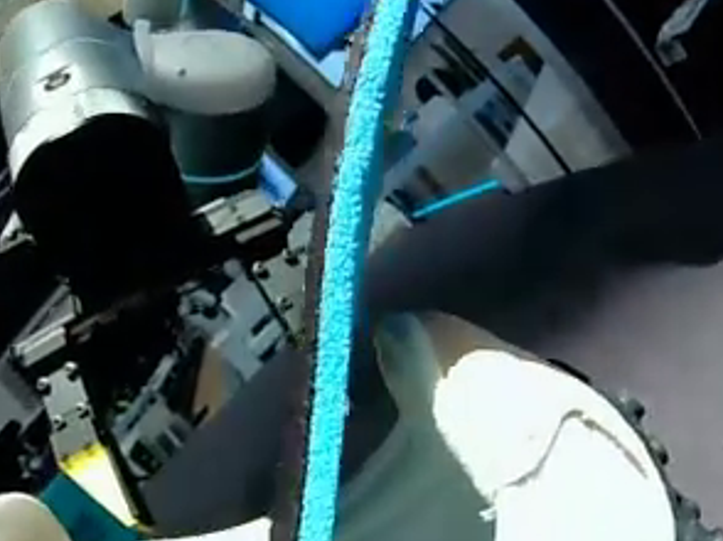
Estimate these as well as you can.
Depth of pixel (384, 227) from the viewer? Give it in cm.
about 181.0cm

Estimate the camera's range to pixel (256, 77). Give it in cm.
about 36.1cm

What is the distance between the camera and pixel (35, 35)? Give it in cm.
about 28.1cm

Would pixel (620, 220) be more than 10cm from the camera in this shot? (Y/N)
Y

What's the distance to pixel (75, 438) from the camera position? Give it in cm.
about 17.2cm

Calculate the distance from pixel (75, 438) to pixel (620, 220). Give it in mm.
about 367mm

